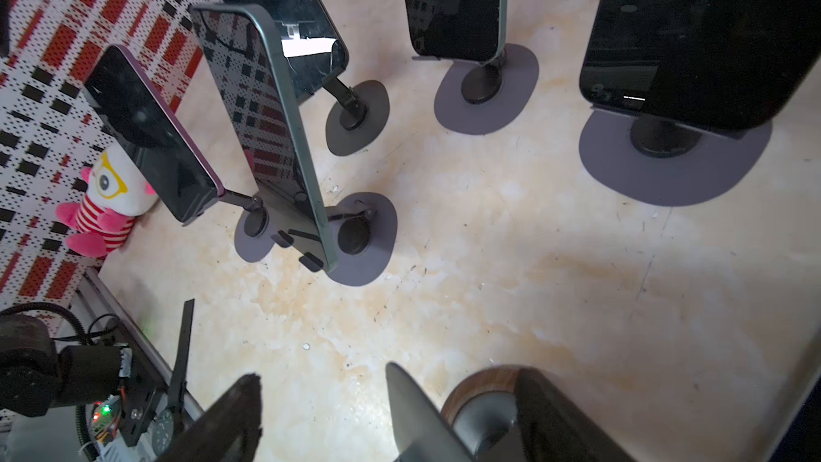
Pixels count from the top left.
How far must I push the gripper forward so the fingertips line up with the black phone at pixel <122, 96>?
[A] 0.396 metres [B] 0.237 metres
[B] 0.237 metres
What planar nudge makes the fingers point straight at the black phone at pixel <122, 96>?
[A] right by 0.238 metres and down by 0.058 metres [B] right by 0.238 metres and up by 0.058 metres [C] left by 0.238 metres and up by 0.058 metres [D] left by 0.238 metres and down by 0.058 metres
[C] left by 0.238 metres and up by 0.058 metres
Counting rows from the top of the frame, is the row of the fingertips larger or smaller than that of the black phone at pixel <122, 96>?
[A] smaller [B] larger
[B] larger
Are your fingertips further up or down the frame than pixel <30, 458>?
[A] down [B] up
[B] up
